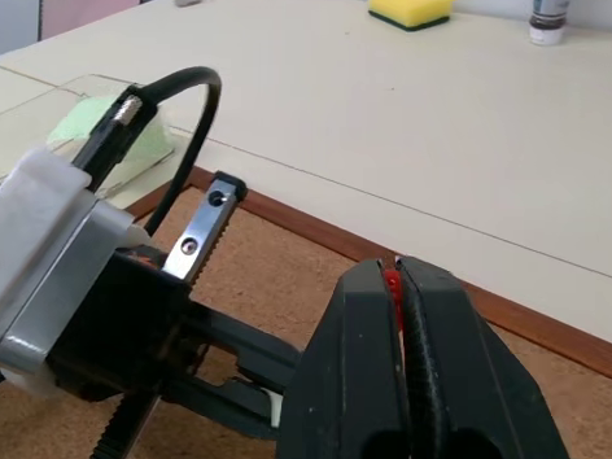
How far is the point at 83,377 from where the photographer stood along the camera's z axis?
0.153m

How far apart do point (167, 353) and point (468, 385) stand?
12.2cm

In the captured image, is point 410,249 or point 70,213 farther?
point 410,249

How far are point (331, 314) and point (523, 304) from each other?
0.225 m

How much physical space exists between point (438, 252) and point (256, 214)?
0.120 m

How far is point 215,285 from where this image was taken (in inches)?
11.40

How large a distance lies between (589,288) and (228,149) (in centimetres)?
29.5

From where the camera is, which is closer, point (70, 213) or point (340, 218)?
point (70, 213)

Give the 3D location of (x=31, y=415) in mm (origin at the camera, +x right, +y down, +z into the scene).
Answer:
(-124, 84, 237)

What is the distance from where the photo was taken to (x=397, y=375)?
0.208 ft

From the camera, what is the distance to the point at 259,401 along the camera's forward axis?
0.164m

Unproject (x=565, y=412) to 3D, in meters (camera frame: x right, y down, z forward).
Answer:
(0.108, 0.076, 0.205)

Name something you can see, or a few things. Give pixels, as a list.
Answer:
- red pushpin (393, 285)

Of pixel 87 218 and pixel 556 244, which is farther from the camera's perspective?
pixel 556 244

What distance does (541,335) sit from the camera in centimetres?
23.5

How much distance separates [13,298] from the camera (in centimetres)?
11.6

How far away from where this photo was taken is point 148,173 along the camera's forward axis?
428mm

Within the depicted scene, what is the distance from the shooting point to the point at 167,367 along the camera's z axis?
0.550 feet
